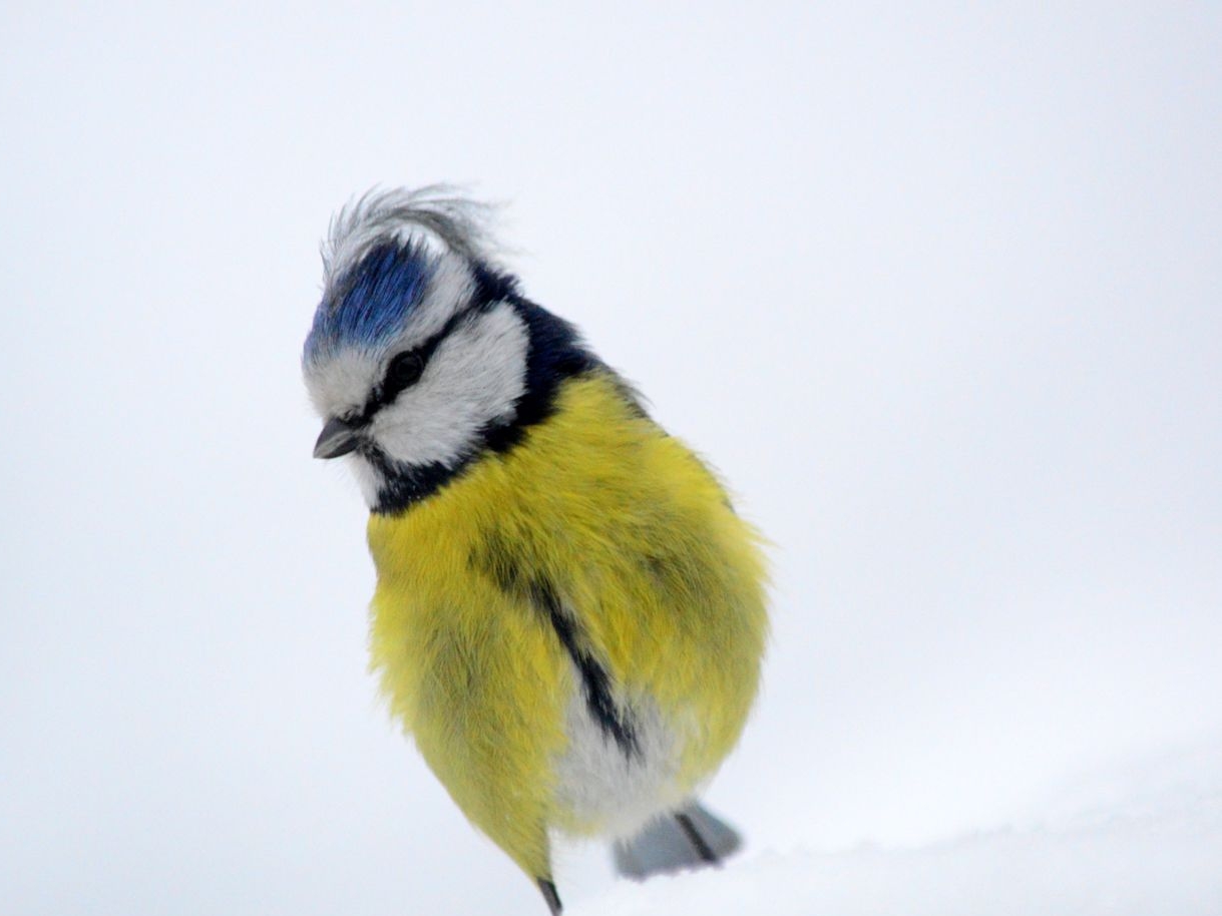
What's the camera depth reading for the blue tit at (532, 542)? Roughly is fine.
roughly 17 cm
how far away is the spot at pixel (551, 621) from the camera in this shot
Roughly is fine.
roughly 17 cm
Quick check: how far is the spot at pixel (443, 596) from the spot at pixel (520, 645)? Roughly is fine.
roughly 1 cm
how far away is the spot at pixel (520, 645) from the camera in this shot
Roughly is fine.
roughly 17 cm
